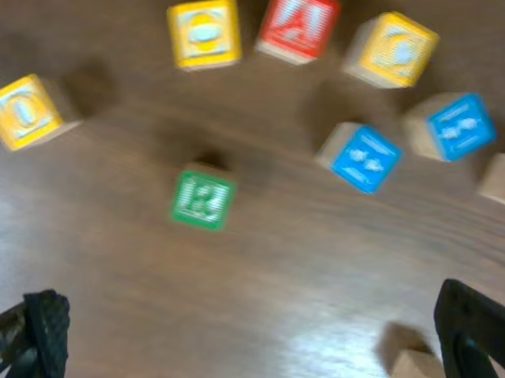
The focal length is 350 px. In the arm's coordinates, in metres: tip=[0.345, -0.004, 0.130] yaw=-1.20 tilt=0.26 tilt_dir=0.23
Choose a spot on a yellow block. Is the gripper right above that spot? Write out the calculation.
Yellow block: at (22, 109)
Where the gripper would land: (232, 204)
Error right in the image ≈ -0.112 m
Error up in the image ≈ 0.052 m
Image right, in the arm's axes = (cos(yaw), sin(yaw)) = (cos(-1.20), sin(-1.20)) = (0.362, -0.932)
Image up, in the arm's axes = (-sin(yaw), cos(yaw)) = (0.932, 0.362)
Move = error right × image right + error up × image up = -0.112 × (0.362, -0.932) + 0.052 × (0.932, 0.362) = (0.008, 0.123) m
Goal = tip + move = (0.345, -0.004) + (0.008, 0.123) = (0.353, 0.119) m
Distance to move = √(0.008² + 0.123²) = 0.123 m
Lined up (within 0.02 m)? 0.123 ≥ 0.02, so no
